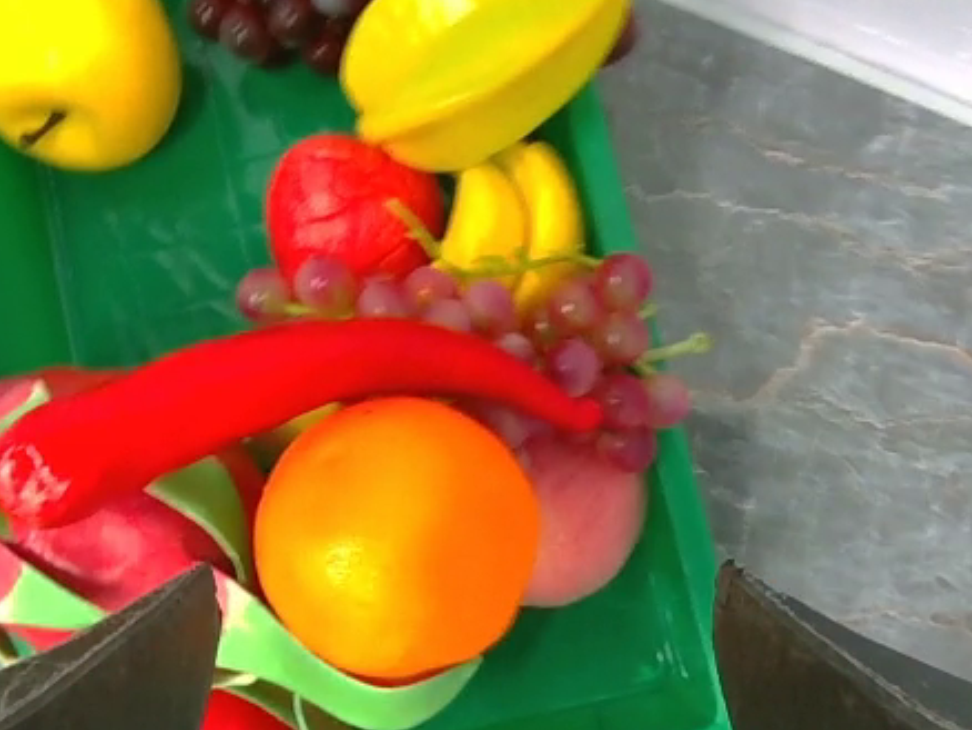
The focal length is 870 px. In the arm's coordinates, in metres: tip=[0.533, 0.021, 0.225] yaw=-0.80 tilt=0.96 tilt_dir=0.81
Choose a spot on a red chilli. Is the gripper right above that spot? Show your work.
Red chilli: at (87, 449)
Where the gripper would land: (481, 582)
Gap right in the image ≈ -0.092 m
Gap up in the image ≈ 0.031 m
Image right, in the arm's axes = (cos(yaw), sin(yaw)) = (cos(-0.80), sin(-0.80)) = (0.697, -0.717)
Image up, in the arm's axes = (-sin(yaw), cos(yaw)) = (0.717, 0.697)
Move = gap right × image right + gap up × image up = -0.092 × (0.697, -0.717) + 0.031 × (0.717, 0.697) = (-0.042, 0.088) m
New position = tip + move = (0.533, 0.021) + (-0.042, 0.088) = (0.491, 0.109) m
Length of the move = √((-0.042)² + 0.088²) = 0.098 m
Lined up (within 0.02 m)? 0.098 ≥ 0.02, so no
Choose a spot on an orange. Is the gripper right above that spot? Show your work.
Orange: at (398, 515)
Where the gripper would land: (481, 582)
Gap right in the image ≈ -0.019 m
Gap up in the image ≈ 0.016 m
Image right, in the arm's axes = (cos(yaw), sin(yaw)) = (cos(-0.80), sin(-0.80)) = (0.697, -0.717)
Image up, in the arm's axes = (-sin(yaw), cos(yaw)) = (0.717, 0.697)
Move = gap right × image right + gap up × image up = -0.019 × (0.697, -0.717) + 0.016 × (0.717, 0.697) = (-0.002, 0.025) m
New position = tip + move = (0.533, 0.021) + (-0.002, 0.025) = (0.531, 0.046) m
Length of the move = √((-0.002)² + 0.025²) = 0.025 m
Lined up (within 0.02 m)? 0.025 ≥ 0.02, so no
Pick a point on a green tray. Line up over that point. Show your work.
Green tray: at (116, 267)
Where the gripper would land: (481, 582)
Gap right in the image ≈ -0.162 m
Gap up in the image ≈ 0.130 m
Image right, in the arm's axes = (cos(yaw), sin(yaw)) = (cos(-0.80), sin(-0.80)) = (0.697, -0.717)
Image up, in the arm's axes = (-sin(yaw), cos(yaw)) = (0.717, 0.697)
Move = gap right × image right + gap up × image up = -0.162 × (0.697, -0.717) + 0.130 × (0.717, 0.697) = (-0.020, 0.207) m
New position = tip + move = (0.533, 0.021) + (-0.020, 0.207) = (0.513, 0.228) m
Length of the move = √((-0.020)² + 0.207²) = 0.208 m
Lined up already (within 0.02 m)? 0.208 ≥ 0.02, so no
